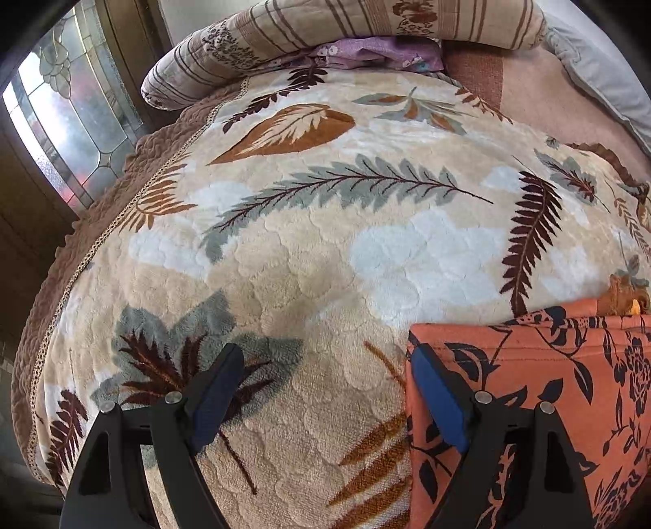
Estimate the true distance between the leaf-patterned blanket at x=325, y=243 and the point at x=368, y=232.
1. 0.8 inches 2. 1.2 inches
2
Give the depth of the leaf-patterned blanket at x=325, y=243 relative to the camera.
1. 3.9 inches 2. 6.6 inches
2
In this picture, how far from the camera is the point at x=352, y=227?
1. 1.4 inches 2. 6.8 inches 3. 0.6 inches 4. 3.1 inches
2
